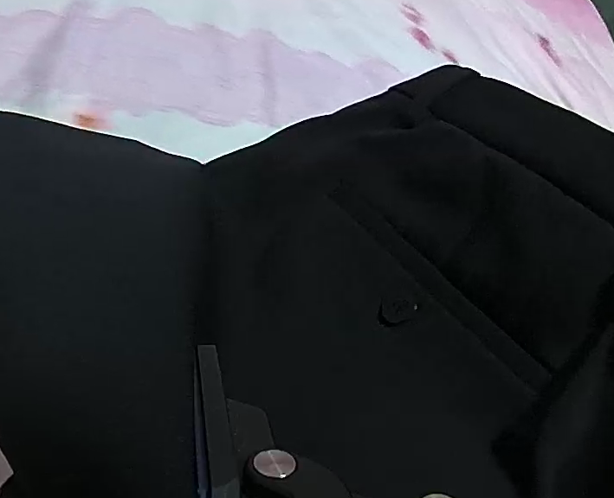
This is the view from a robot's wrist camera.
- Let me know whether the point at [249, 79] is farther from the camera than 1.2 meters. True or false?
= false
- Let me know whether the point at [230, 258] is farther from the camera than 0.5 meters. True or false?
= false
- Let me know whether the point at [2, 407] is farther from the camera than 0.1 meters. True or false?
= false
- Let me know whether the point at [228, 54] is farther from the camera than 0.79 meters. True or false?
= false
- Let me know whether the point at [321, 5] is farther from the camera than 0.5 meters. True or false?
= true
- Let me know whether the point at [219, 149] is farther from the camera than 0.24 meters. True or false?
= true
